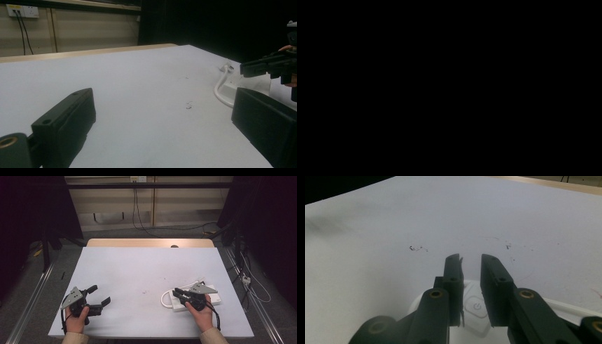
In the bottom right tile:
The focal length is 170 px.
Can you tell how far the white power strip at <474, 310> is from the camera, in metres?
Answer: 0.122 metres
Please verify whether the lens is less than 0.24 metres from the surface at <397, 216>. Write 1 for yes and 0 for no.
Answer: 0
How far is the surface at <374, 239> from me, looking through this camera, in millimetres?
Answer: 260 millimetres
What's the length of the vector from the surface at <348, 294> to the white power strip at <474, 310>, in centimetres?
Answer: 14.3 centimetres
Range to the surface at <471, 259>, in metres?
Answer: 0.202 metres
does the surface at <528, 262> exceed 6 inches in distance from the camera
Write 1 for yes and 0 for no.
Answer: 1
